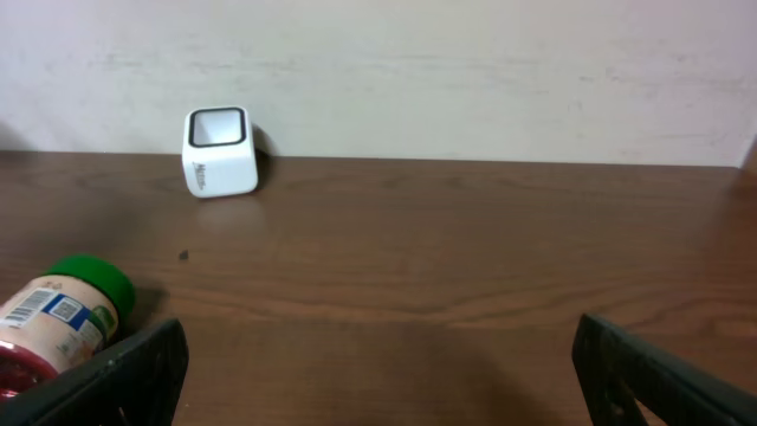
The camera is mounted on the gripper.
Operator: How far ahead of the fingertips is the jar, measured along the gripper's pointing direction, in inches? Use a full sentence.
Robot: The gripper's remaining advance to be level with the jar is 4.6 inches.
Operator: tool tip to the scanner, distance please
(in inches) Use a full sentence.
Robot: The scanner sits 17.3 inches from the gripper's fingertips.
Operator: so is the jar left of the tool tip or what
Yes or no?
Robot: Yes
